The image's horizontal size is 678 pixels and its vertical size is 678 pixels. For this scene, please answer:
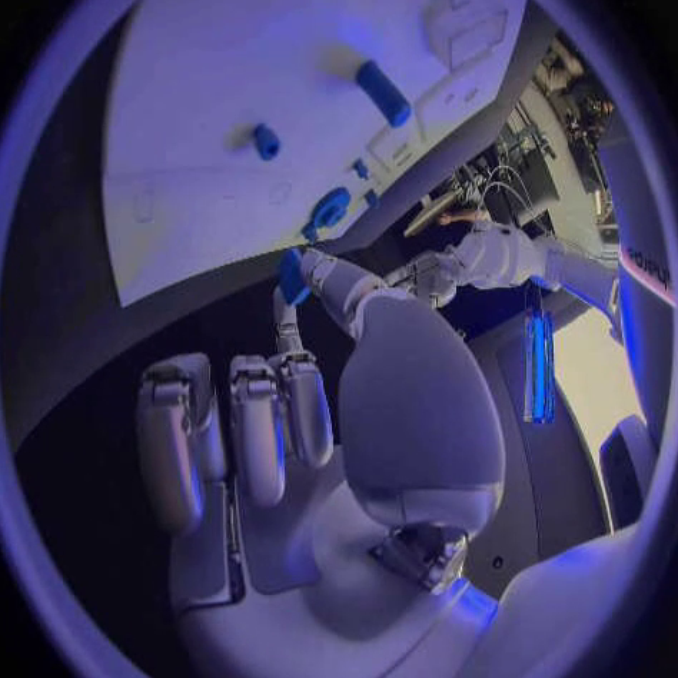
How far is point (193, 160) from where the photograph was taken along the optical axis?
7.1 cm

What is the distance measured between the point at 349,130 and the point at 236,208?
11.3 cm

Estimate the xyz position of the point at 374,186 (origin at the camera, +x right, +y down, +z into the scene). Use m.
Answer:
(0.059, -0.202, 0.279)

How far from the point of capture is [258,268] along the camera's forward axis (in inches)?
10.90

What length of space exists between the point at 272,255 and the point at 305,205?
0.311 ft

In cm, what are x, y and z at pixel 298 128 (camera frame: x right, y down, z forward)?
(-2.8, -11.9, 10.2)

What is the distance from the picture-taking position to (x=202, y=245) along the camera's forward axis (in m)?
0.136

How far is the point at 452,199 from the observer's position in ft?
4.236

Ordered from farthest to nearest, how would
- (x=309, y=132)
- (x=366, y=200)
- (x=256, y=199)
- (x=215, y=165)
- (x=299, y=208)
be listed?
(x=366, y=200), (x=299, y=208), (x=256, y=199), (x=309, y=132), (x=215, y=165)

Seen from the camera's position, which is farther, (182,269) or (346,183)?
(346,183)

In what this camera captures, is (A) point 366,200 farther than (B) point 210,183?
Yes

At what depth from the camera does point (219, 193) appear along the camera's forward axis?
107mm

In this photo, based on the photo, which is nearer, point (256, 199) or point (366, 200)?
point (256, 199)

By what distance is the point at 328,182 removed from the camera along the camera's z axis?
193 millimetres

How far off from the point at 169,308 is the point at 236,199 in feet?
0.457

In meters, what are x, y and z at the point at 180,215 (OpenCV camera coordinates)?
(-0.109, -0.069, 0.095)

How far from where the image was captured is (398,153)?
0.676 feet

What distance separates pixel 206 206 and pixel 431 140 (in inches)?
12.47

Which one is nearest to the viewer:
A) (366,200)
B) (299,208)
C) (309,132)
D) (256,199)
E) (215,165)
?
(215,165)

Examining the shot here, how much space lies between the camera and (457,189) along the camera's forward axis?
1246mm

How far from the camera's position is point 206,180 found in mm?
90

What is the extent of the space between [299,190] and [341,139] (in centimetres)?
6.1
